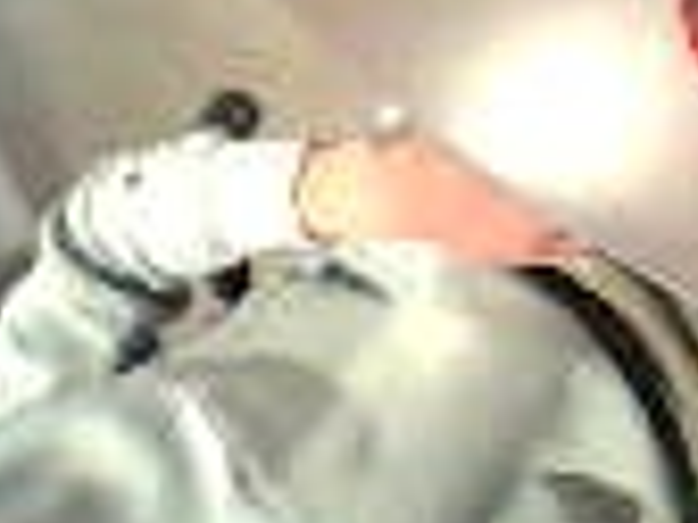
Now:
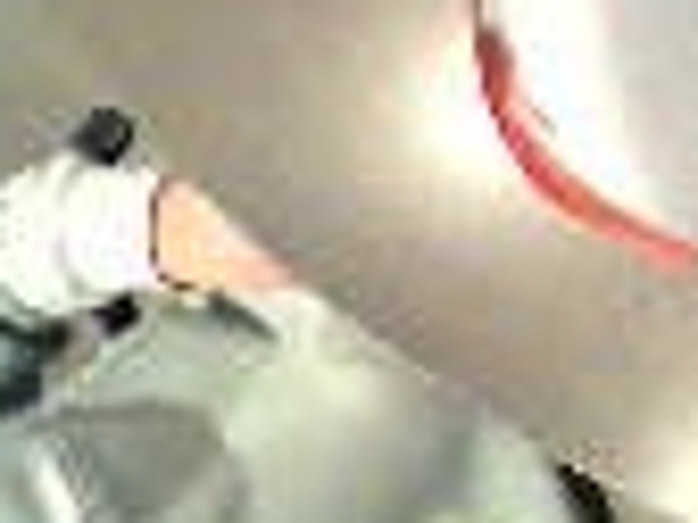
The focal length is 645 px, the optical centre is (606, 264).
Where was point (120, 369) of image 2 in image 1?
[250, 323]
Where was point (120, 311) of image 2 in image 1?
[240, 276]
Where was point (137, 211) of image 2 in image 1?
[279, 174]
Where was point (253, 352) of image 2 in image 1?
[370, 310]
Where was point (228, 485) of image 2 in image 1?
[355, 422]
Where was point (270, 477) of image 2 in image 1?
[394, 415]
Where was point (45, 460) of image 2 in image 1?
[187, 401]
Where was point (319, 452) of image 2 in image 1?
[437, 393]
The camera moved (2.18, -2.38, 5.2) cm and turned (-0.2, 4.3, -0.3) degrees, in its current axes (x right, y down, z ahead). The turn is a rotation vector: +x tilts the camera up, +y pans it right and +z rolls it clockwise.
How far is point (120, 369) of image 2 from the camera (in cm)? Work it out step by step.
Match in image 1: (250, 323)
Lens distortion: too large to triangulate
Depth by eye ≈ 33.7 cm
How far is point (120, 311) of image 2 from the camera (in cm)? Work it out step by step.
Match in image 1: (240, 276)
Lens distortion: too large to triangulate
Depth by eye ≈ 39.4 cm
